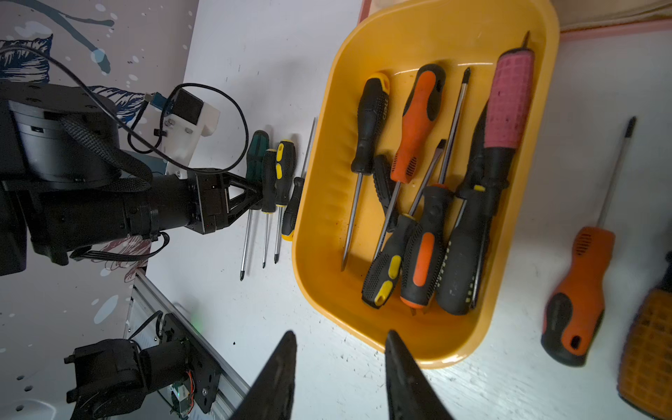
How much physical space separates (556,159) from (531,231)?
0.053 m

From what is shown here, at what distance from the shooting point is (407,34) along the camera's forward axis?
0.668 feet

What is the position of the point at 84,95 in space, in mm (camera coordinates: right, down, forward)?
(-177, -74, 165)

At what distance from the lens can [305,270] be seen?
225 millimetres

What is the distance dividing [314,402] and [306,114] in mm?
331

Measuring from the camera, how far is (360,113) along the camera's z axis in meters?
0.239

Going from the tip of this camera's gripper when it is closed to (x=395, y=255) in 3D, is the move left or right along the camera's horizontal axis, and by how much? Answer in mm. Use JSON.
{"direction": "right", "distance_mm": 51}

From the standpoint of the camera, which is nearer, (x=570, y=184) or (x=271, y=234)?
(x=570, y=184)

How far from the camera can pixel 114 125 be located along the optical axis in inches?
7.00

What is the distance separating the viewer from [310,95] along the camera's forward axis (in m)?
0.320

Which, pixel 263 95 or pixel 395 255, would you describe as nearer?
pixel 395 255

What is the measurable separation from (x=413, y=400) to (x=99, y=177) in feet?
0.806

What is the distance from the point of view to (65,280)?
19.30 inches

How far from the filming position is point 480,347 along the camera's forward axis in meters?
0.190

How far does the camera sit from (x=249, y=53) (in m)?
0.413

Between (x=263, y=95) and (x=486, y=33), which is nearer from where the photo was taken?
(x=486, y=33)

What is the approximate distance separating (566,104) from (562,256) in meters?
0.105

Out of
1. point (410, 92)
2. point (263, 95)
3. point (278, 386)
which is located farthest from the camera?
point (263, 95)

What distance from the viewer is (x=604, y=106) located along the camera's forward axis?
0.163 meters

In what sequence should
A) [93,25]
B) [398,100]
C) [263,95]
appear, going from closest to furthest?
[398,100] → [263,95] → [93,25]

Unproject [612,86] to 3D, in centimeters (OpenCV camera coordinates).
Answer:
(19.1, -7.9, 16.2)

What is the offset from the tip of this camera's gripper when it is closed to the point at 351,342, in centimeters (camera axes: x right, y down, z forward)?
(1.6, 8.3, 15.7)

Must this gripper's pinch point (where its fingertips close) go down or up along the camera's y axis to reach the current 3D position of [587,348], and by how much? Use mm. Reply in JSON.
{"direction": "down", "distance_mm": 29}

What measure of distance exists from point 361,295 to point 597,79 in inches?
9.36

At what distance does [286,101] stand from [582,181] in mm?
331

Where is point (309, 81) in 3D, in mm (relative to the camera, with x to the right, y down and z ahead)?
(-37, -162, 324)

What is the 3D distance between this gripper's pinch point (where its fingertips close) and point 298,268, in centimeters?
12.9
